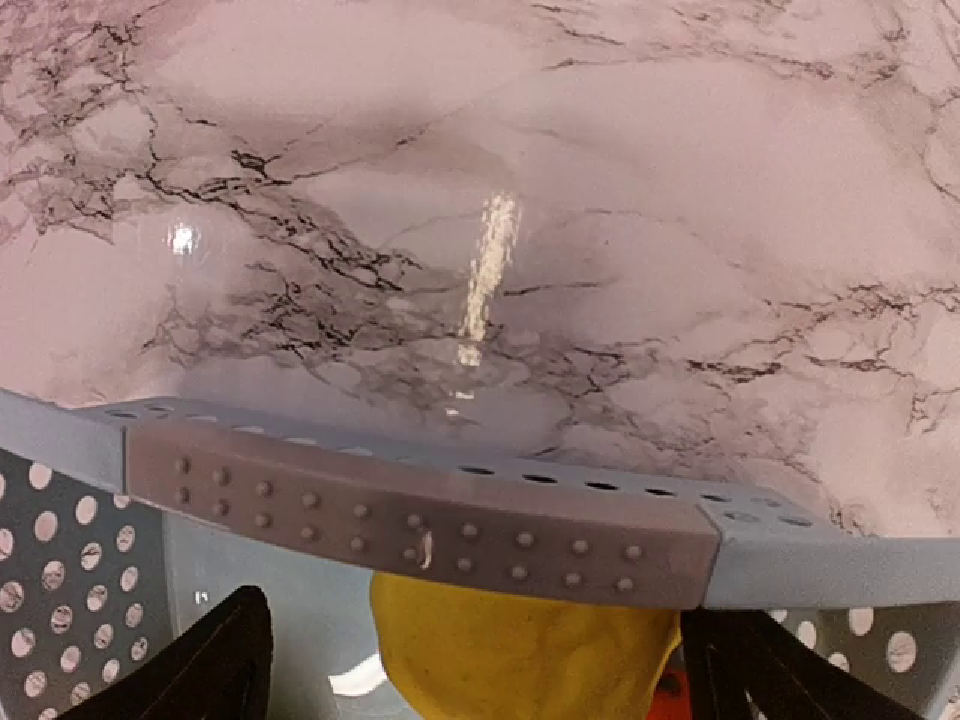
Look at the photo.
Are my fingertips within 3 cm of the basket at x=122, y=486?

no

